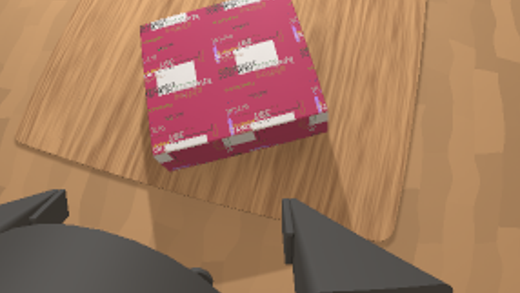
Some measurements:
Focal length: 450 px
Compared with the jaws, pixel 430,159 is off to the right.
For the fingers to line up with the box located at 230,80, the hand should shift 3 mm to the right.
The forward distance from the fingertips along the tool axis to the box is 216 mm.
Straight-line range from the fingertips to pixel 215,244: 215 mm.
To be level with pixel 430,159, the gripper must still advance 200 mm.
